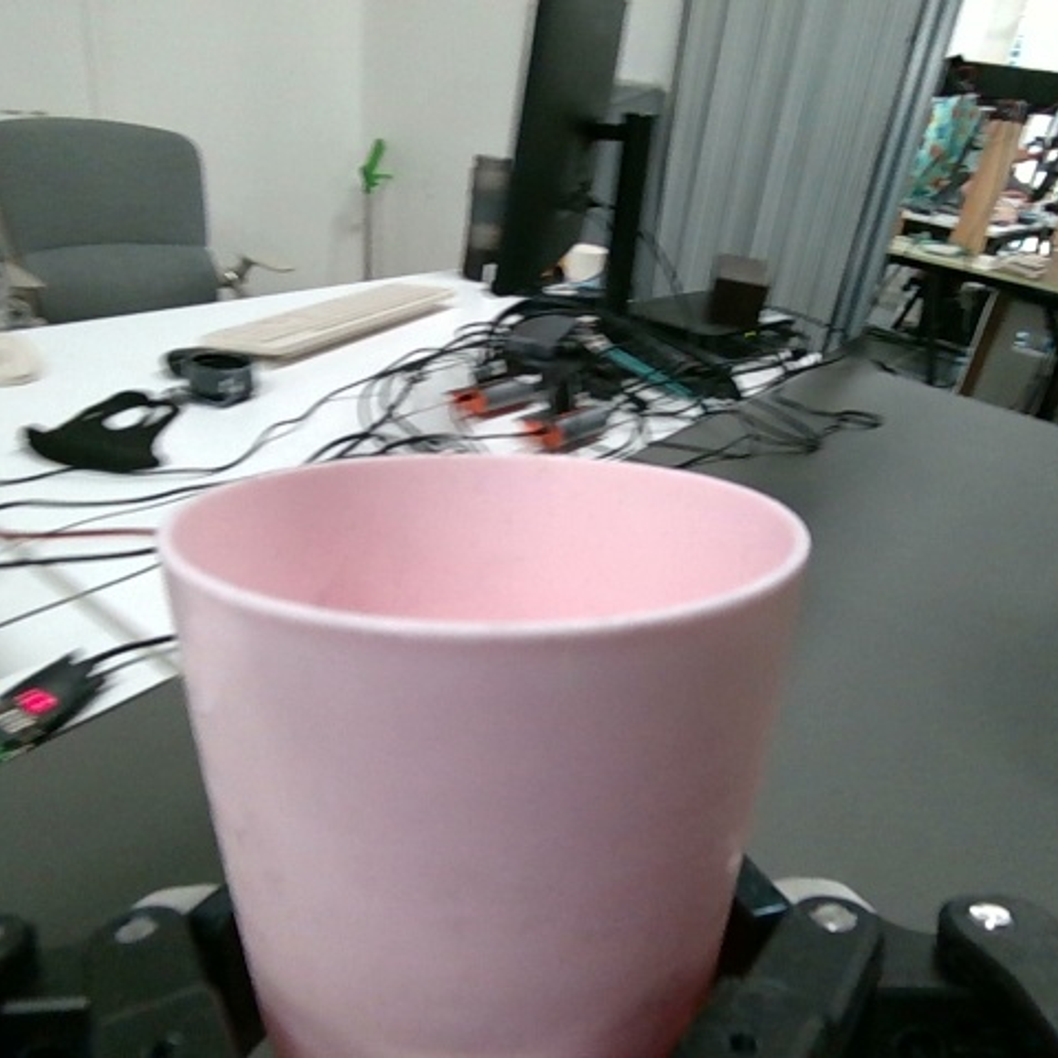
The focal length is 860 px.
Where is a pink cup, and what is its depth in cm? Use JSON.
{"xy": [483, 677], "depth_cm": 7.6}
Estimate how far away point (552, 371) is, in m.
1.011
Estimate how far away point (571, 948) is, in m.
0.090
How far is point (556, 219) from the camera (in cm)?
99.7
